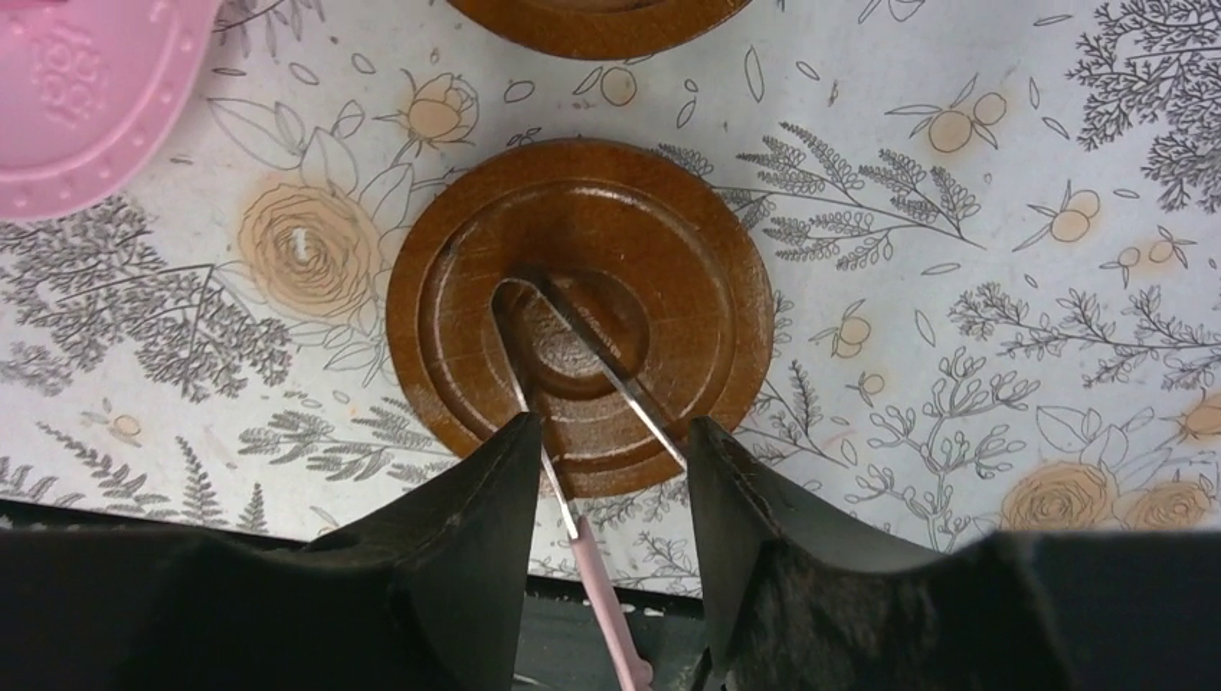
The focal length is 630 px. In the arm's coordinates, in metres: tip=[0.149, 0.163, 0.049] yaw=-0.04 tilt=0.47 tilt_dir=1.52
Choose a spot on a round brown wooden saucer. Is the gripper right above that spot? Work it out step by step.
Round brown wooden saucer: at (578, 208)
Going straight down, the gripper lands at: (614, 366)
Offset right in the image ≈ -0.009 m
Offset up in the image ≈ 0.046 m
Image right, in the arm's axes = (cos(yaw), sin(yaw)) = (cos(-0.04), sin(-0.04)) = (0.999, -0.040)
Image up, in the arm's axes = (-sin(yaw), cos(yaw)) = (0.040, 0.999)
Move = offset right × image right + offset up × image up = -0.009 × (0.999, -0.040) + 0.046 × (0.040, 0.999) = (-0.007, 0.046) m
Goal = tip + move = (0.149, 0.163) + (-0.007, 0.046) = (0.142, 0.209) m
Length of the move = √((-0.007)² + 0.046²) = 0.047 m
Lined up (within 0.02 m)? 0.047 ≥ 0.02, so no
